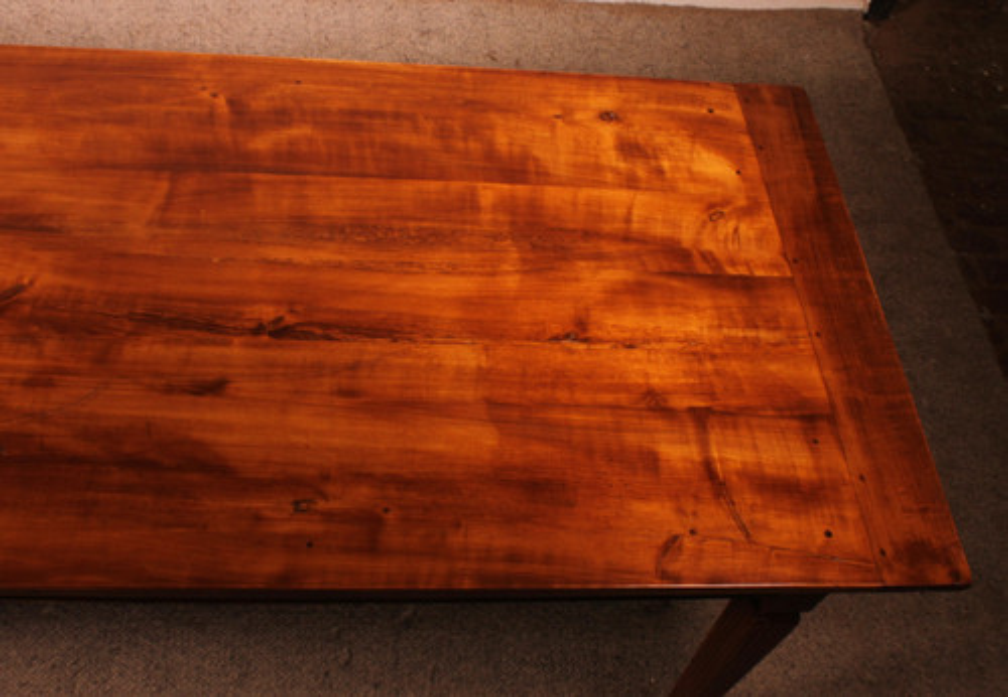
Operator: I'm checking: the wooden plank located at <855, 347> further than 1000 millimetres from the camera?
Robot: Yes
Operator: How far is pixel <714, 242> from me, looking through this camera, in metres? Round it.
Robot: 1.59 metres
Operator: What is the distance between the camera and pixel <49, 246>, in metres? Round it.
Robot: 1.48 metres
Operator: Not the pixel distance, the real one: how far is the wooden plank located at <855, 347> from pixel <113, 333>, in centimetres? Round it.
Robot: 104 centimetres
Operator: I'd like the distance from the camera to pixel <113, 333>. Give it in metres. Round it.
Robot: 1.41 metres
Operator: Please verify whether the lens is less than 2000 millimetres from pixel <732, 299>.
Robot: Yes
